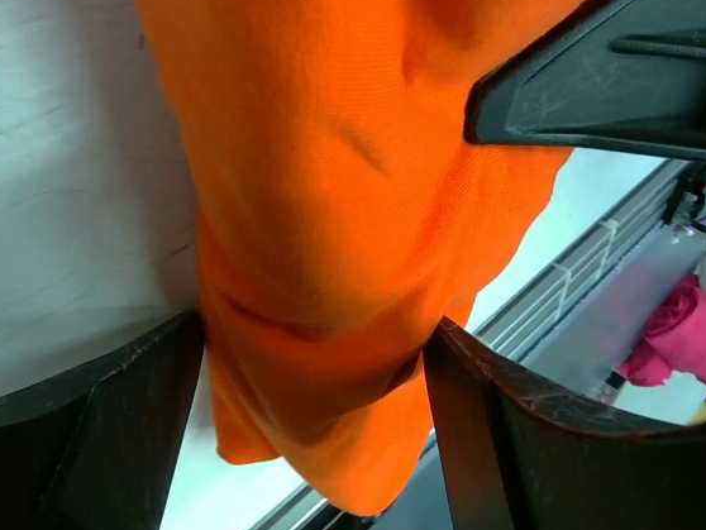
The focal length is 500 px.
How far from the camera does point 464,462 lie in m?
0.101

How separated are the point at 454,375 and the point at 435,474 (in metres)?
0.370

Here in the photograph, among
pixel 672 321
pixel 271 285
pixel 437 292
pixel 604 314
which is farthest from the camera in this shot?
pixel 672 321

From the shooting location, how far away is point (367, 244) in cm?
10.4

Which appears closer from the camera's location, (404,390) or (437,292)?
(437,292)

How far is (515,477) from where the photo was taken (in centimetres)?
7.4

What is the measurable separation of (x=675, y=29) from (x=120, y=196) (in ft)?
0.429

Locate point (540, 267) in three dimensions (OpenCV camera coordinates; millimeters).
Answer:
(129, 2, 347)

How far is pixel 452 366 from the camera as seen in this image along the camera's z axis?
0.112m

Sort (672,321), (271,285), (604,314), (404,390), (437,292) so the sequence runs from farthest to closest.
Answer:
(672,321) → (604,314) → (404,390) → (437,292) → (271,285)

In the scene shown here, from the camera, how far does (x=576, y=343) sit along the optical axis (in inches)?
21.93

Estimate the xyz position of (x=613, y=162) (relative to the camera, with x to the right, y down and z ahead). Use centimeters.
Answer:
(17.4, -6.9, 34.0)

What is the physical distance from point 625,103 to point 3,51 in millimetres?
133

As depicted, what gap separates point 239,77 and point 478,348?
7.5 cm

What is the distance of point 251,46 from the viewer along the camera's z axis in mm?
74

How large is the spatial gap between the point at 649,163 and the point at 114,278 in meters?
0.414

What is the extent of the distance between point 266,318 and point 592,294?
1.476 feet

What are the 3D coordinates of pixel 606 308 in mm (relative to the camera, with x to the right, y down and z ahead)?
(289, 49, 578)

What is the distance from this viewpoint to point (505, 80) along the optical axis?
0.106m

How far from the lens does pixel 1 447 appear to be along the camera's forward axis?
5.9cm

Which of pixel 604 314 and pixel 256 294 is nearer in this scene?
pixel 256 294

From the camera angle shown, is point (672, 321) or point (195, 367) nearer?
point (195, 367)

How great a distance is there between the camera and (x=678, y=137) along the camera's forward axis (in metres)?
0.131
